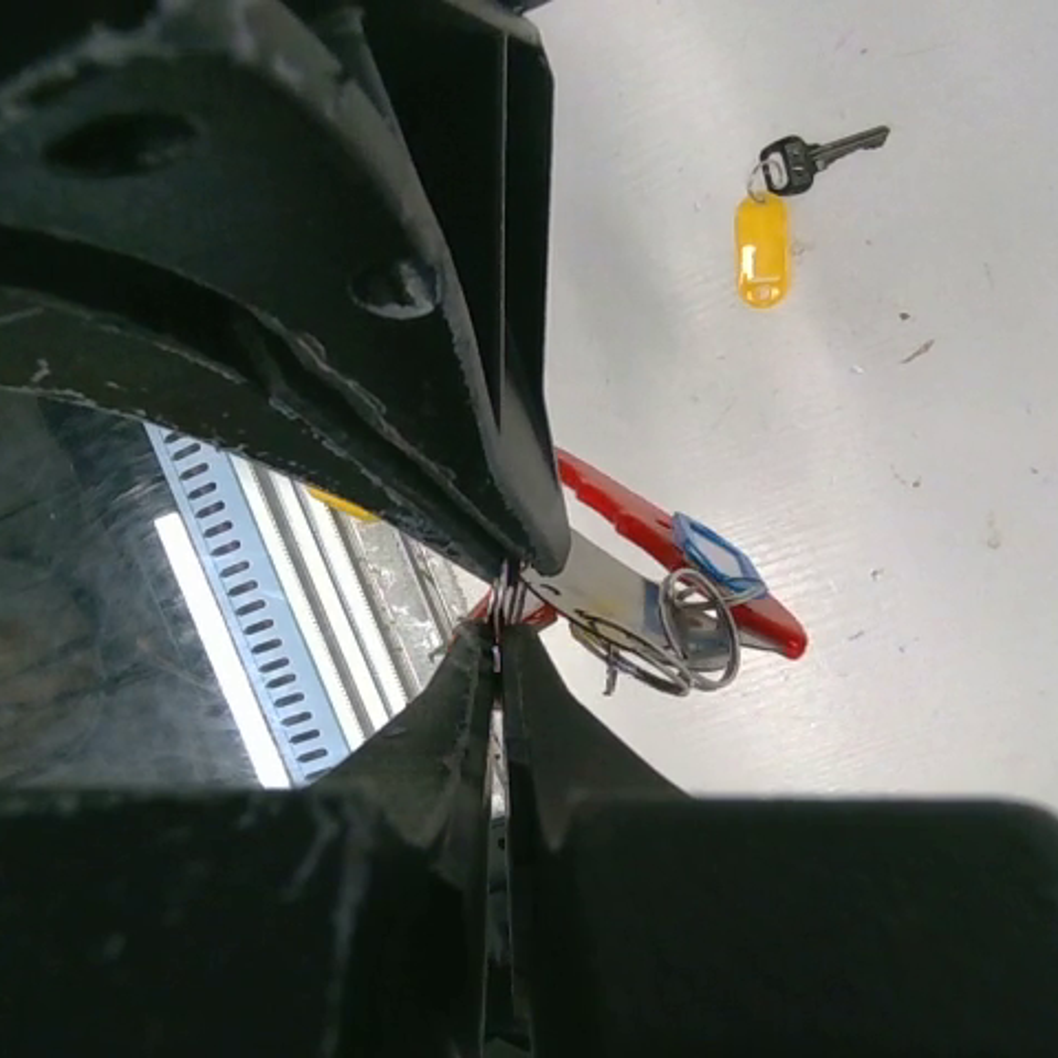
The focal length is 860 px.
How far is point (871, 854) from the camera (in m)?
0.033
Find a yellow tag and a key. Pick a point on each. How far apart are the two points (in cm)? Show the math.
Yellow tag: at (761, 221), depth: about 36.7 cm
Key: at (801, 159), depth: about 36.4 cm
Gap in the image plane: about 3.0 cm
Depth gap = 36.7 - 36.4 = 0.3 cm
Distance = sqrt(gap in the image plane^2 + depth gap^2) = sqrt(3.0^2 + 0.3^2) = 3.0 cm
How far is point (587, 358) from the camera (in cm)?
39.6
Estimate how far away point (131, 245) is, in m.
0.059
